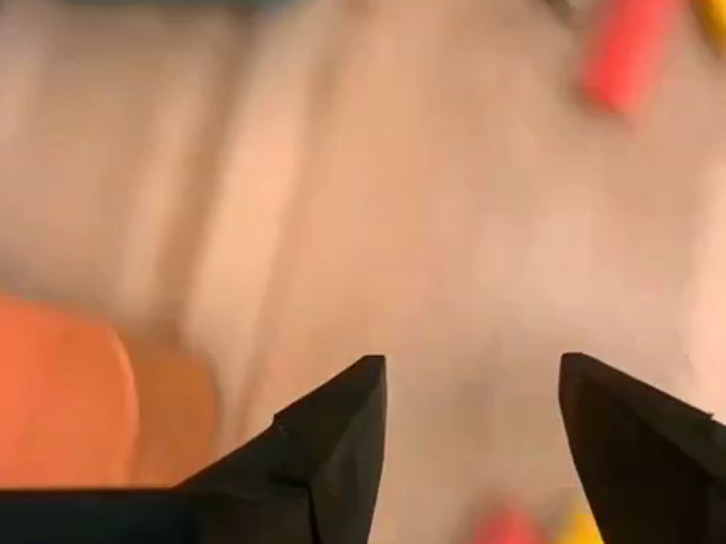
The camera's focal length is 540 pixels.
- The spot at pixel (347, 351) to the orange tray at (5, 399), how far, in cm? Number only.
= 15.8
- Estimate the camera's range to the orange tray at (5, 399). In cm, please. Number only.
= 26.5
- If I'm looking through this camera, how far away is the spot at pixel (691, 384), in cm? Number only.
= 21.3
- Can you measure the spot at pixel (428, 264) to the spot at pixel (691, 384), in cm? Number only.
= 12.7
- I'm wondering how far the spot at pixel (20, 324) is from the spot at pixel (645, 216). In cm, please. Number only.
= 28.8
- What's the camera's distance to the spot at pixel (20, 324), in cm? Number only.
= 26.3
- Which is nearest the camera out of the spot at pixel (428, 264) and the spot at pixel (104, 90)?
= spot at pixel (428, 264)
- If I drew a straight line from the spot at pixel (449, 114) to the spot at pixel (104, 90), how long would it be, in cm? Number only.
= 20.0
